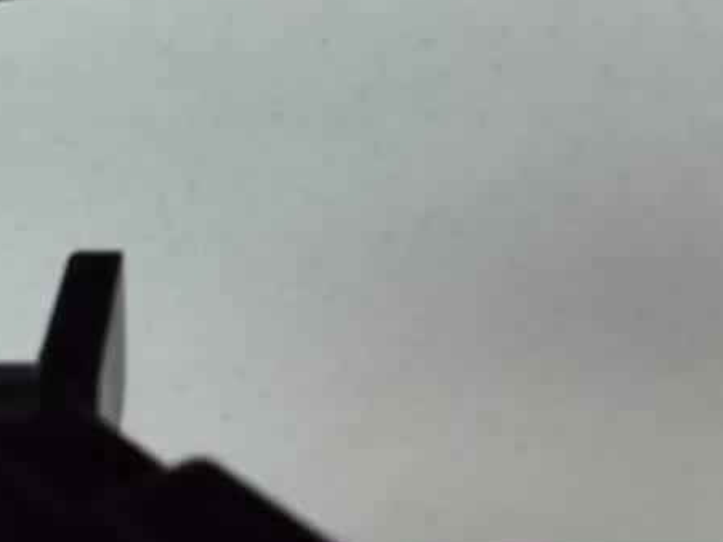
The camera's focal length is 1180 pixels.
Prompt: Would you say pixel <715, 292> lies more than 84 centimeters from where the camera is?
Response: No

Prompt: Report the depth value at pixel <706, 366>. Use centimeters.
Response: ~49.9 centimeters

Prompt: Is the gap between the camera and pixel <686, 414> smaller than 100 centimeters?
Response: Yes

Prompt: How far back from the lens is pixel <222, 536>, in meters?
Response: ~0.092 meters

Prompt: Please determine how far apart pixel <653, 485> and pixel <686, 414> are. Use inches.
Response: ~1.4 inches

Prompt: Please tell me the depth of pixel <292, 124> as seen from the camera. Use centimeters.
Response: ~42.3 centimeters

